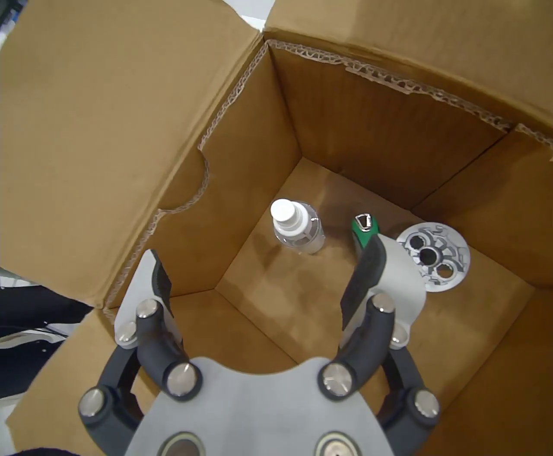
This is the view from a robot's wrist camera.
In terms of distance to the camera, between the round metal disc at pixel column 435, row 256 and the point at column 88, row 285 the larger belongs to the round metal disc at pixel column 435, row 256.
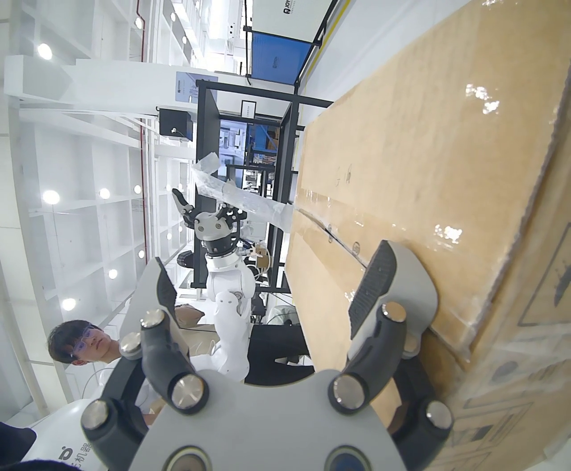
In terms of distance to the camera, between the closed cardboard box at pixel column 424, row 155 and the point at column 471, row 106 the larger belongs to the closed cardboard box at pixel column 424, row 155.
